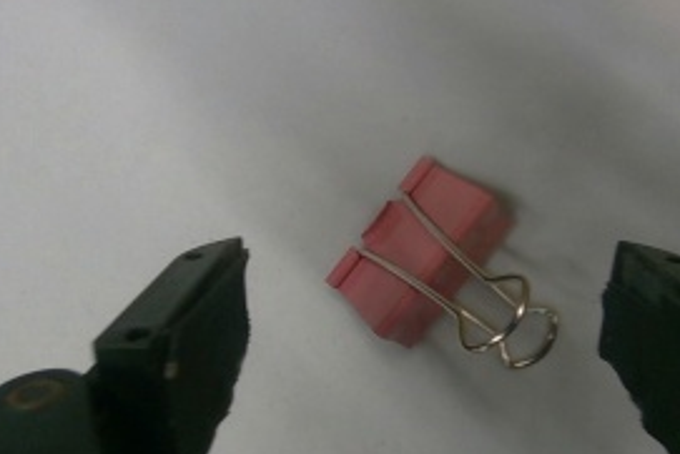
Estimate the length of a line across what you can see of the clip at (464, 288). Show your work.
True size: about 5.6 cm
Opposite edges: (376, 218), (545, 352)
Size in the image = sqrt((545 - 376)^2 + (352 - 218)^2) = 216 px
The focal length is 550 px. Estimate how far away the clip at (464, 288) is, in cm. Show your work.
Depth = focal length * true size / size in the image = 550 * 5.6 / 216 = 14.3 cm
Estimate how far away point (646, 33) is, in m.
0.140
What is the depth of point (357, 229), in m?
0.148
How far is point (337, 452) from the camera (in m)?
0.148
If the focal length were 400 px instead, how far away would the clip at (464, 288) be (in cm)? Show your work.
Depth = focal length * true size / size in the image = 400 * 5.6 / 216 = 10.4 cm
